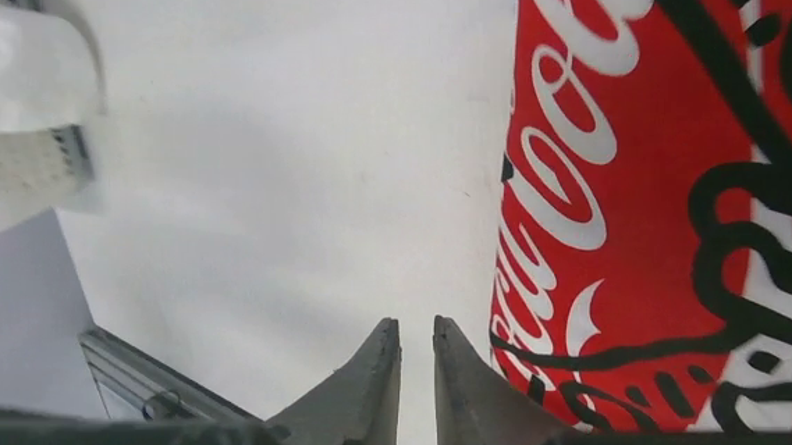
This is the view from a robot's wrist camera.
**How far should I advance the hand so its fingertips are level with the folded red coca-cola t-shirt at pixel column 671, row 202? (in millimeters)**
30 mm

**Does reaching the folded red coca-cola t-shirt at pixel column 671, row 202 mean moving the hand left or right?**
Right

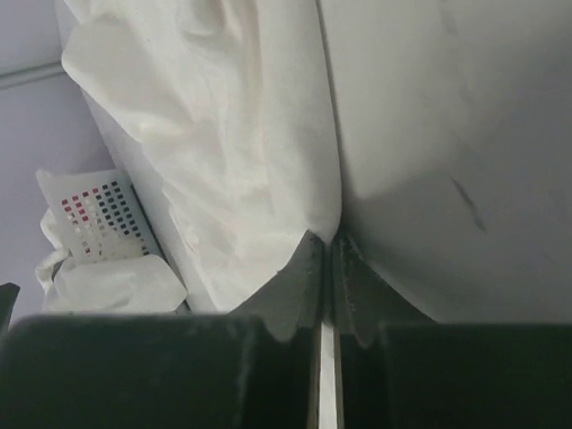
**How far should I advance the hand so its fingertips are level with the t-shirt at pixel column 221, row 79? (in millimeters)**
46 mm

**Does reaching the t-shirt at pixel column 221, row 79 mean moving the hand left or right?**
Left

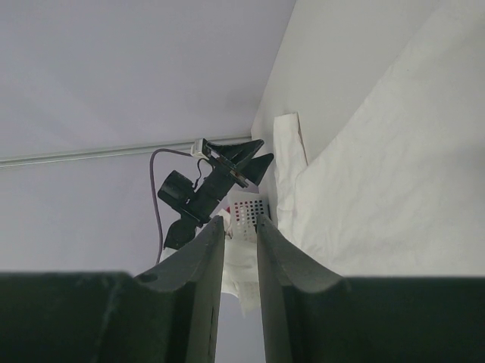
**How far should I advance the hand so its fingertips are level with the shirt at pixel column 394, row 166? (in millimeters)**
77 mm

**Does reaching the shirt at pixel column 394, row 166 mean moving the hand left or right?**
Right

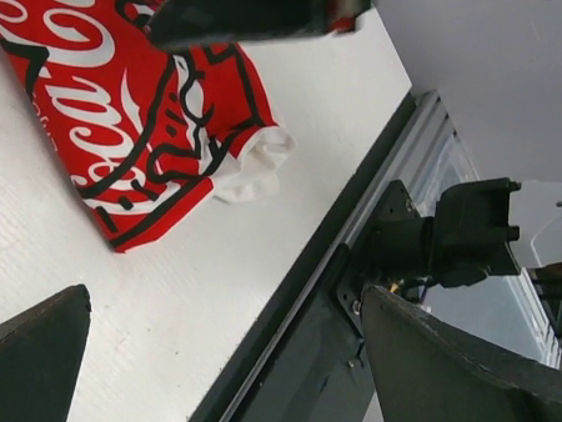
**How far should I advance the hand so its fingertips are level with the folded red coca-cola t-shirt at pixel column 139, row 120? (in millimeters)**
175 mm

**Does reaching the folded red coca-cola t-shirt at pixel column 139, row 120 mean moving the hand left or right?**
Left

